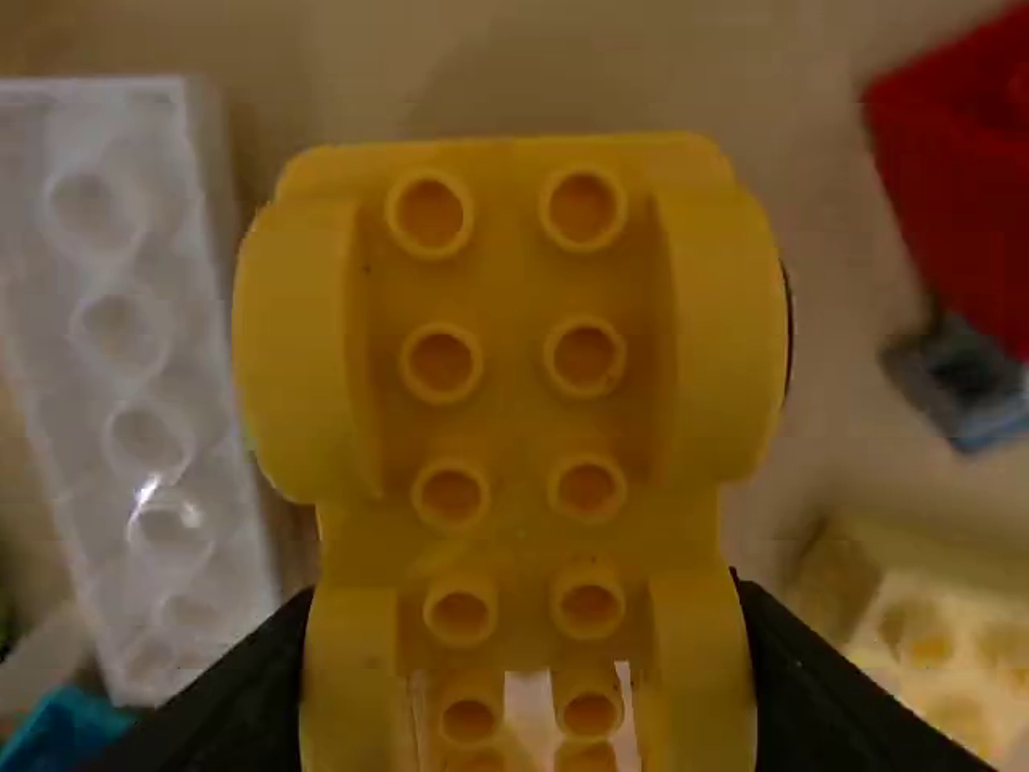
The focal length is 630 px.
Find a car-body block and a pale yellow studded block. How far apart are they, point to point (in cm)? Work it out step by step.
Car-body block: at (526, 370), depth ≈ 7.0 cm
Pale yellow studded block: at (931, 632), depth ≈ 9.9 cm
Offset in the image plane ≈ 7.7 cm
Depth offset = 9.9 - 7.0 = 2.9 cm
Total distance = √(offset in the image plane² + depth offset²) = √(7.7² + 2.9²) = 8.2 cm
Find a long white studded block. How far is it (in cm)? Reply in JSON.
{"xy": [147, 370], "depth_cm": 9.4}
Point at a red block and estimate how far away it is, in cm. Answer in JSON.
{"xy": [965, 184], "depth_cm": 7.8}
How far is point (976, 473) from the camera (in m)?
0.111
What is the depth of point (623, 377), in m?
0.069
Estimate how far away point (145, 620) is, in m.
0.109
